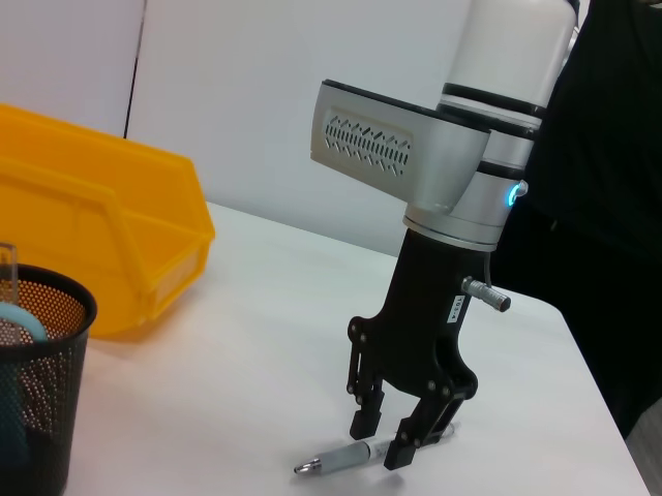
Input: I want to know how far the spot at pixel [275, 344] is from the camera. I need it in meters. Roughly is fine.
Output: about 0.51 meters
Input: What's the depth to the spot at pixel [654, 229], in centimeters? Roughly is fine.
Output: about 88 centimeters
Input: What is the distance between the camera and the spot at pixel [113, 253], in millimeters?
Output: about 424 millimeters
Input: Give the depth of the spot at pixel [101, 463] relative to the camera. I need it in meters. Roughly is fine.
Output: about 0.35 meters
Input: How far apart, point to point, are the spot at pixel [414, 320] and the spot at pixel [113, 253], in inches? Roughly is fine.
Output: about 8 inches
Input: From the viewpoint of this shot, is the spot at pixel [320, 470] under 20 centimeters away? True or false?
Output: false
